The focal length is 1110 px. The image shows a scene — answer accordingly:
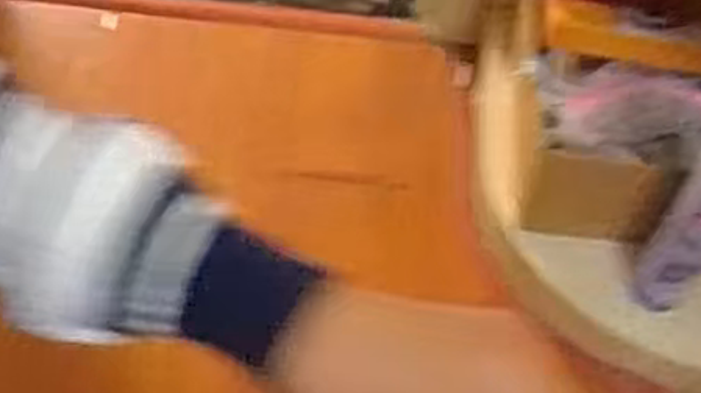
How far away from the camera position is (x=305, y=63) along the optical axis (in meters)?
1.86

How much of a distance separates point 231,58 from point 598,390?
0.78 metres

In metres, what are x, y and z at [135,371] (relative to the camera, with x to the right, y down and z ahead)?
(-0.301, 0.245, 1.552)

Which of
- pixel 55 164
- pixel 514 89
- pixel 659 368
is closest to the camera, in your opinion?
pixel 55 164

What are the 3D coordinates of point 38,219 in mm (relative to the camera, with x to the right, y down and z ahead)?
(-104, 8, 366)

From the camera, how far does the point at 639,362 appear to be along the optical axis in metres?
1.55

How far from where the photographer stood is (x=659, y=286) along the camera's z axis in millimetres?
1444

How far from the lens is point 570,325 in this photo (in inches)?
62.67

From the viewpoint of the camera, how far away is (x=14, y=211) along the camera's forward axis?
1.199ft

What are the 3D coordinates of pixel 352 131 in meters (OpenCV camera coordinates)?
(0.002, -0.109, 1.878)

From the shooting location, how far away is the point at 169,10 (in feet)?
6.01

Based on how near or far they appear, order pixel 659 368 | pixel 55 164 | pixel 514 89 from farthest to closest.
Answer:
pixel 514 89 → pixel 659 368 → pixel 55 164

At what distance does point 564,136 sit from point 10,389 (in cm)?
84.9

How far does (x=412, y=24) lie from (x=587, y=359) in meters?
0.61

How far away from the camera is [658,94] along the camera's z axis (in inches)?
56.00

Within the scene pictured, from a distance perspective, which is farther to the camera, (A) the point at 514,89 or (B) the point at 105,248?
(A) the point at 514,89

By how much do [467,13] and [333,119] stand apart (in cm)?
28.3

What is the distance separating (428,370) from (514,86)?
1.44 metres

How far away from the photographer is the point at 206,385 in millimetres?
1557

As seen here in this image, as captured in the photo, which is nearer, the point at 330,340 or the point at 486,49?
the point at 330,340

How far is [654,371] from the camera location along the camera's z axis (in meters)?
1.54

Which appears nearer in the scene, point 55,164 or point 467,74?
point 55,164

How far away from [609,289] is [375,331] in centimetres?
122.6
